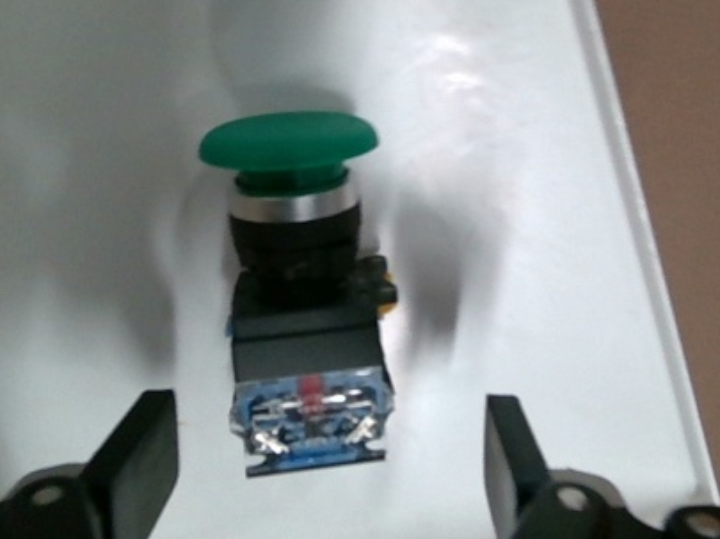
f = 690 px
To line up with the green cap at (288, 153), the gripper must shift left.
